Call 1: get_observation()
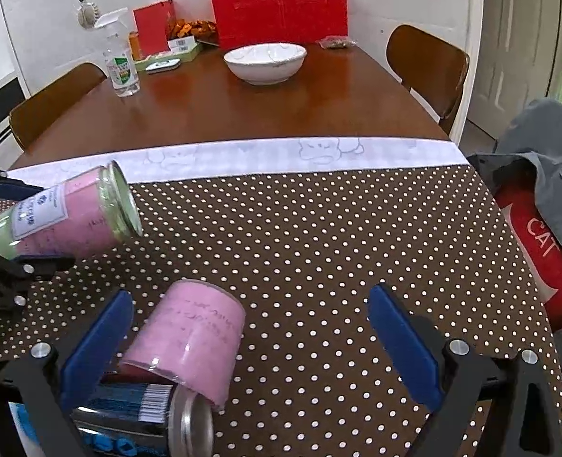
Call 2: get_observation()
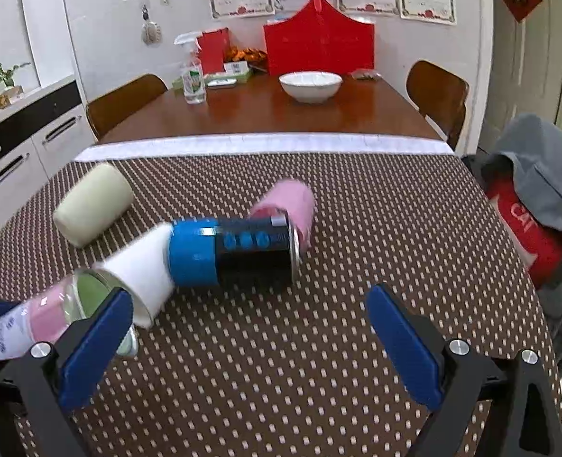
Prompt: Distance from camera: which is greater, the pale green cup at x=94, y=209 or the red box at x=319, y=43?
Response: Ranking the pale green cup at x=94, y=209 and the red box at x=319, y=43 by depth, the farther comes out as the red box.

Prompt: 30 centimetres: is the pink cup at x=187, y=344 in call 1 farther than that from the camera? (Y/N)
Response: N.

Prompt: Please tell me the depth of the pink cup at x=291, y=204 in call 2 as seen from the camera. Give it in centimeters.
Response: The pink cup at x=291, y=204 in call 2 has a depth from the camera of 29.3 centimetres.

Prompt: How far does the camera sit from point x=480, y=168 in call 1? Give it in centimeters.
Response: The distance between the lens and point x=480, y=168 in call 1 is 41.0 centimetres.

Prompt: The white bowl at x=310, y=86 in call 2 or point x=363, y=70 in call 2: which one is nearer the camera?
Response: The nearer to the camera, of the white bowl at x=310, y=86 in call 2 and point x=363, y=70 in call 2, is the white bowl at x=310, y=86 in call 2.

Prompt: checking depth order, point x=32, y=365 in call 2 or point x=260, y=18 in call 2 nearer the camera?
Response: Out of point x=32, y=365 in call 2 and point x=260, y=18 in call 2, closest to the camera is point x=32, y=365 in call 2.

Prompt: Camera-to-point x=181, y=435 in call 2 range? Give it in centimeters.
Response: The distance from the camera to point x=181, y=435 in call 2 comes out to 17.5 centimetres.

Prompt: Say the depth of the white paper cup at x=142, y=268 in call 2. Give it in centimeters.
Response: The white paper cup at x=142, y=268 in call 2 has a depth from the camera of 23.1 centimetres.

